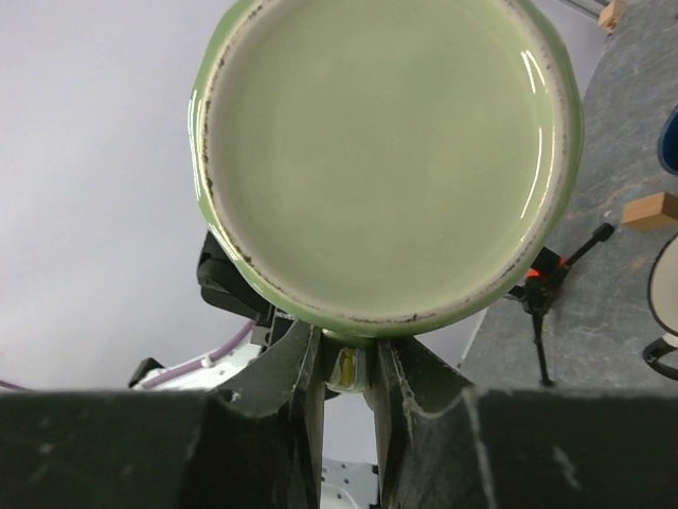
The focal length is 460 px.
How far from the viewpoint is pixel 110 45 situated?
0.716 m

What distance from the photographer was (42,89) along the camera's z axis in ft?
2.369

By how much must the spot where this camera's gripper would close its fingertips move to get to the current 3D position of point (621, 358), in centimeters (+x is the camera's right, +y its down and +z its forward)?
(27.6, 8.6, 29.1)

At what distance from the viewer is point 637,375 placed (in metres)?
0.415

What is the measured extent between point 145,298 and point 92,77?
0.358 m

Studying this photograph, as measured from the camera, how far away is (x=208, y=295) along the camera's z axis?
1.058 feet

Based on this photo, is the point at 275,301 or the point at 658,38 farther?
the point at 658,38

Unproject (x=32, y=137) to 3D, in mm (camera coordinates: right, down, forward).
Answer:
(-481, -184, 732)

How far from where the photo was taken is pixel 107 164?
2.438ft

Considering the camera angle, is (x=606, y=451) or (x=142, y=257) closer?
(x=606, y=451)

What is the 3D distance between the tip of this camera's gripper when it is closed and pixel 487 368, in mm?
589

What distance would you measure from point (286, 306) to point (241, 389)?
22 millimetres

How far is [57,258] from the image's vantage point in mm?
763

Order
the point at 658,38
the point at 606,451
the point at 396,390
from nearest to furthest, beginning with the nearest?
1. the point at 606,451
2. the point at 396,390
3. the point at 658,38

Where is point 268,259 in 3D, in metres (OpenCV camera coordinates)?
(-0.014, 0.001, 0.091)

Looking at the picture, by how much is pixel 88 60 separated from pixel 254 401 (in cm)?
81.3

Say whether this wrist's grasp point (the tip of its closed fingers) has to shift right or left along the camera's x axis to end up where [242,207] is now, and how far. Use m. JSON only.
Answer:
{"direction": "left", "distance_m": 0.023}

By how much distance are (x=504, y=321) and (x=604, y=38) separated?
19.84 inches

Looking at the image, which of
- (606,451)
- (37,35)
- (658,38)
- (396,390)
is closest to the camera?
(606,451)

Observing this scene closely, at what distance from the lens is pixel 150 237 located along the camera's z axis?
30.09 inches

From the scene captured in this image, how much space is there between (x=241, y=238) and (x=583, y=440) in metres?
0.071

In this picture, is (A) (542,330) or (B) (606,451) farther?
(A) (542,330)

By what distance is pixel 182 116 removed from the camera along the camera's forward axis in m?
0.737

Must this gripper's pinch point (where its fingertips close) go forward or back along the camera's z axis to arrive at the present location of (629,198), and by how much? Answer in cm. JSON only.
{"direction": "forward", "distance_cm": 36.1}

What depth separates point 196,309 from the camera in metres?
0.781

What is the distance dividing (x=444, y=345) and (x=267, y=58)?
80.9cm

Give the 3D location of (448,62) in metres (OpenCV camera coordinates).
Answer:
(0.021, -0.036, 0.085)
